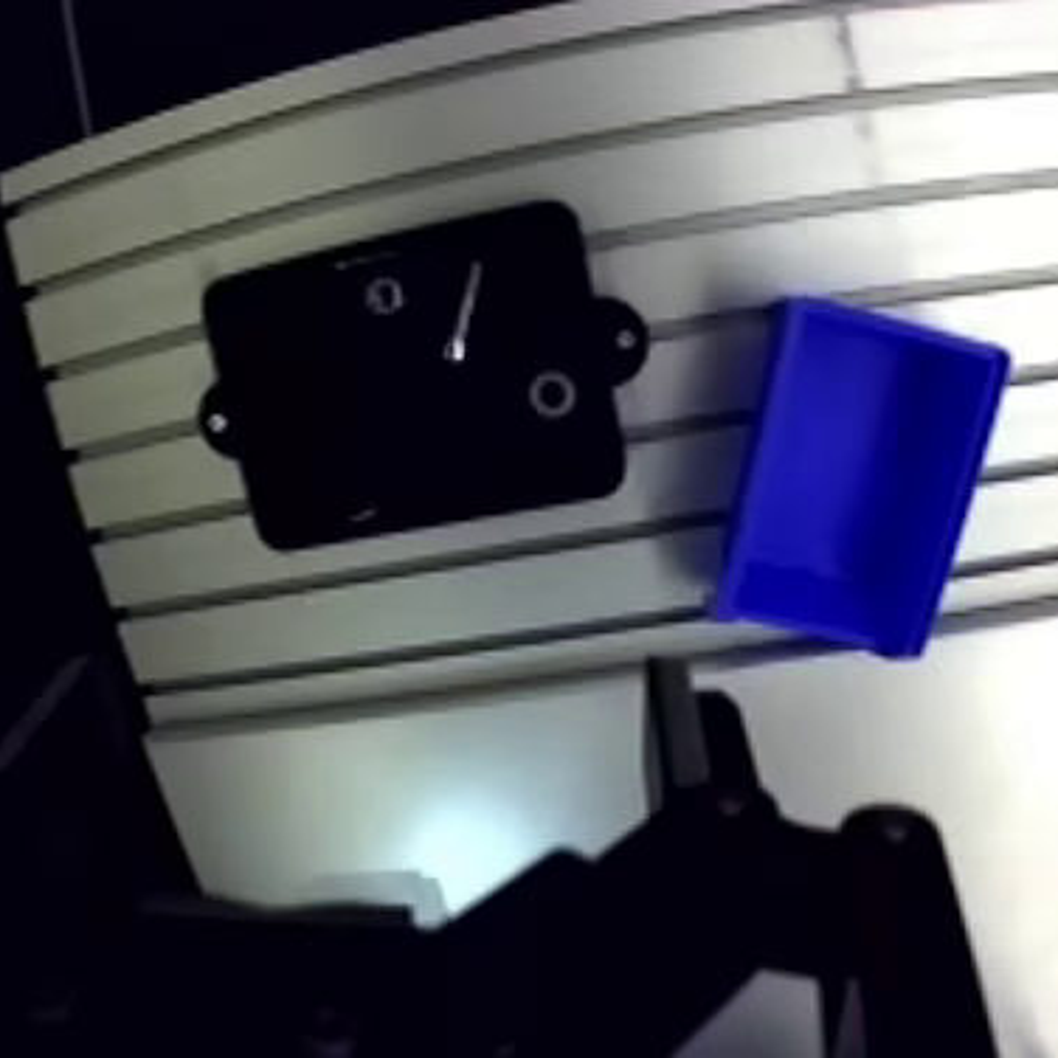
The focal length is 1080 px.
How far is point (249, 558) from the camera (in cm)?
59.0
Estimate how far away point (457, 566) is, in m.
0.580
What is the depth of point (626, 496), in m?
0.557
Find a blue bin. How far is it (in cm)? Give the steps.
Pixel: (882, 384)
Opposite edges: (823, 638), (897, 323)
Span in pixels = sqrt((897 - 823)^2 + (638 - 323)^2) = 324 px
Real span: about 16.2 cm
Depth = focal length * real span / span in pixels = 1080 * 16.2 / 324 = 54.0 cm
